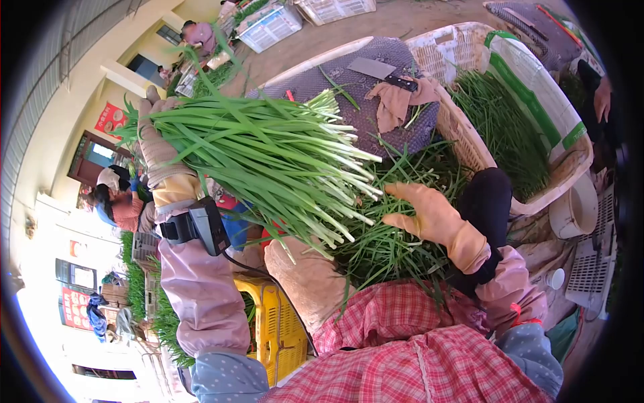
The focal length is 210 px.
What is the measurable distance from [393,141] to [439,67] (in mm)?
559

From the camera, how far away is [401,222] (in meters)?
0.308

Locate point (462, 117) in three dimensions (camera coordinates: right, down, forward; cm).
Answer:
(36.8, -19.8, 39.4)

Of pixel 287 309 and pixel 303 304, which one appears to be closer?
pixel 303 304

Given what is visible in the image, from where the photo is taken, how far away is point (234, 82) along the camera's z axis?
6.165ft

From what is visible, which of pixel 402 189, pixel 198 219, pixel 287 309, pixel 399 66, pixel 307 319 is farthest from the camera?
pixel 287 309

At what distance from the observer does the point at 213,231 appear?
213mm

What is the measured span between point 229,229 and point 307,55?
1.506 metres

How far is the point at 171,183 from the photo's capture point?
20.0 centimetres

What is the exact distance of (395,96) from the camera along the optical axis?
45.8 cm

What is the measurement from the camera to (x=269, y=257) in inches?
18.49

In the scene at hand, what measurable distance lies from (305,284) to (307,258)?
0.205 ft

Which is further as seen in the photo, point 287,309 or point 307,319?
point 287,309

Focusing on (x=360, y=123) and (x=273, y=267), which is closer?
(x=273, y=267)

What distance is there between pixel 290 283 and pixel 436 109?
0.560 meters

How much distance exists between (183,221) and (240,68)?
2.411 m

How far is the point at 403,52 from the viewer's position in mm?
510

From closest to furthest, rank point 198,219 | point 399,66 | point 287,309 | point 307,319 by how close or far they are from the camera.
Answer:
point 198,219 → point 307,319 → point 399,66 → point 287,309

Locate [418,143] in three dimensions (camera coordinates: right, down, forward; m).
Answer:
(0.250, -0.128, 0.446)

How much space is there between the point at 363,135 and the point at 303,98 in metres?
0.286

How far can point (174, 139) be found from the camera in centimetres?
19.7

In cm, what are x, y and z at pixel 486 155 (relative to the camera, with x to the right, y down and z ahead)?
(38.6, -9.4, 34.1)

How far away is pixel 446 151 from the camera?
601 mm
